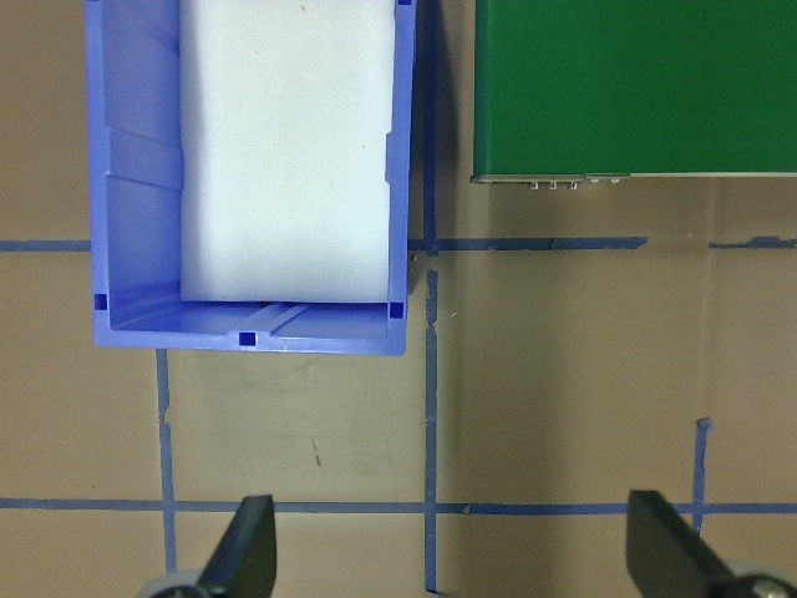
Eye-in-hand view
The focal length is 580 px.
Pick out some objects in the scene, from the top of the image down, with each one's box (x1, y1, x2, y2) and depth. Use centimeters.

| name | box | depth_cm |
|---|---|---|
| white foam sheet | [181, 0, 395, 303] | 45.5 |
| blue plastic bin | [85, 0, 416, 355] | 39.6 |
| green board | [474, 0, 797, 181] | 40.8 |

